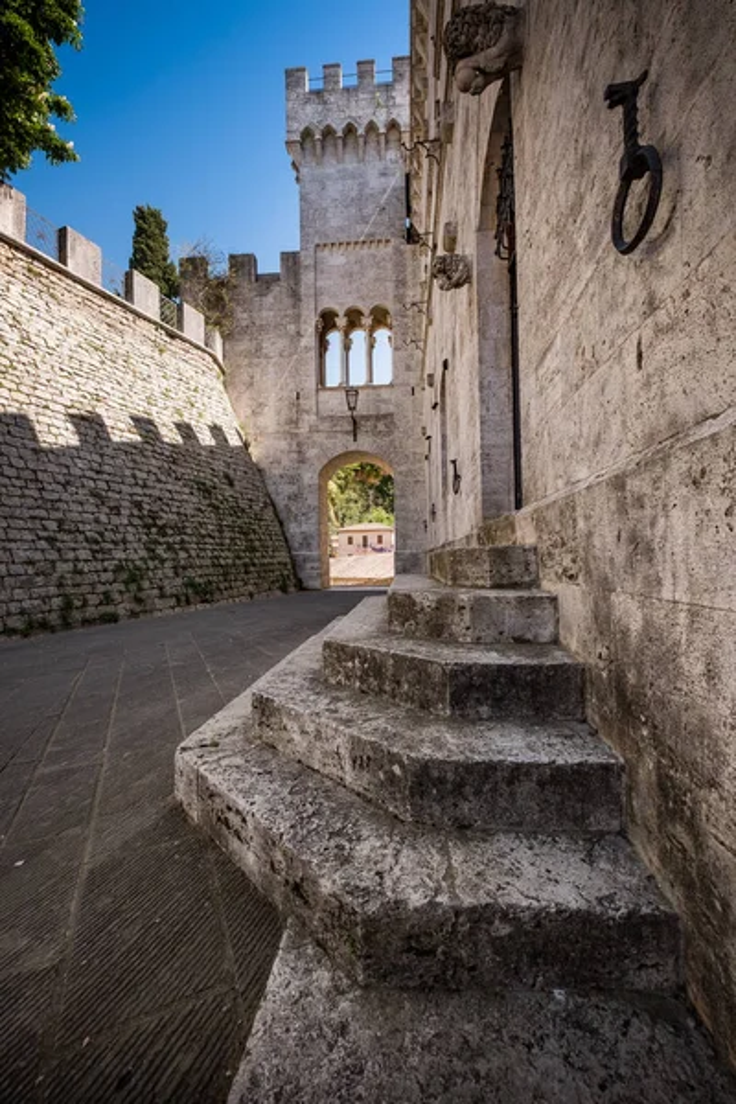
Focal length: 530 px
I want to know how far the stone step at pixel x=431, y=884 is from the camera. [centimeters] 116
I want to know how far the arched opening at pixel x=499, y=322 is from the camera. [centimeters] 342
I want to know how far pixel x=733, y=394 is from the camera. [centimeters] 104
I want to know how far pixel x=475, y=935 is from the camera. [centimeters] 111
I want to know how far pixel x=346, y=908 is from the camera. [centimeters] 114
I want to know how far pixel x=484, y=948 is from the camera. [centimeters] 111
